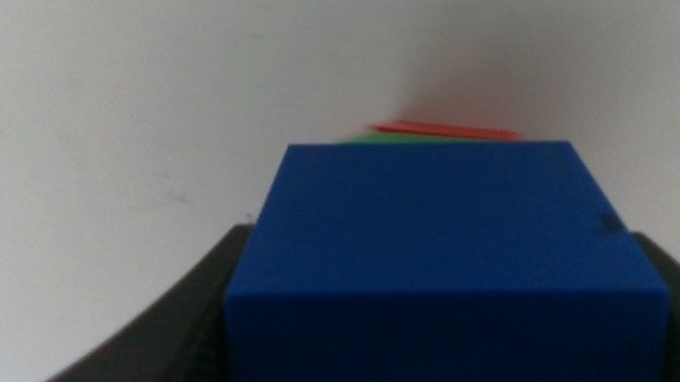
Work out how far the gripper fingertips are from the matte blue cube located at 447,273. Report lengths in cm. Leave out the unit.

0.6

